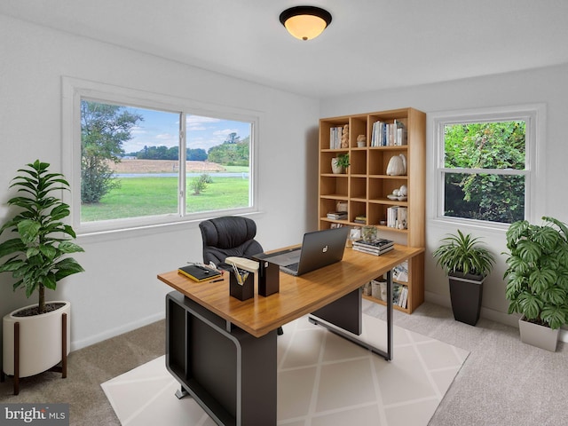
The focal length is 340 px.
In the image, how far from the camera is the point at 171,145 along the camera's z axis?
3.40 meters

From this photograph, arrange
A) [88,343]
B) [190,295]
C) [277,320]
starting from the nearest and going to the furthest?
[277,320]
[190,295]
[88,343]

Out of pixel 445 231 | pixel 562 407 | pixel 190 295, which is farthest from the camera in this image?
pixel 445 231

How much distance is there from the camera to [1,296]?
95.7 inches

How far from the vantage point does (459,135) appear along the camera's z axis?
3736 millimetres

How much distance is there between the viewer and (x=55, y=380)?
2.41 meters

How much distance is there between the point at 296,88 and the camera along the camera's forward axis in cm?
422

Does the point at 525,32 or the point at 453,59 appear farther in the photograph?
the point at 453,59

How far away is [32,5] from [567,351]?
187 inches

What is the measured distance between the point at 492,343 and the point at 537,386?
632 millimetres

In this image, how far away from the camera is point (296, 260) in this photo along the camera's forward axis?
238 cm

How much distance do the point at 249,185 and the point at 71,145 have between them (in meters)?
1.96

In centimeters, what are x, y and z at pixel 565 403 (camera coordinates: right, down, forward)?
(184, 124, 225)

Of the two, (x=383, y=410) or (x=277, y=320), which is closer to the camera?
(x=277, y=320)

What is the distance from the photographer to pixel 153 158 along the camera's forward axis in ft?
10.8

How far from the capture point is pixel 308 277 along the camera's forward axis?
6.90 feet

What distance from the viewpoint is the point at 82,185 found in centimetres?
287

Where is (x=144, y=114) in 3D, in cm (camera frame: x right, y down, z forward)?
(-129, -92, 319)

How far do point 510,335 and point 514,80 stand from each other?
240cm

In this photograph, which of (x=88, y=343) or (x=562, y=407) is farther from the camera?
(x=88, y=343)

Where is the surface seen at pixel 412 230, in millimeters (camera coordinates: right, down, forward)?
(1379, 186, 3705)

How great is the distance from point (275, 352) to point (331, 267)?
2.45 ft

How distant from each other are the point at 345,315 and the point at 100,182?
2.41 metres
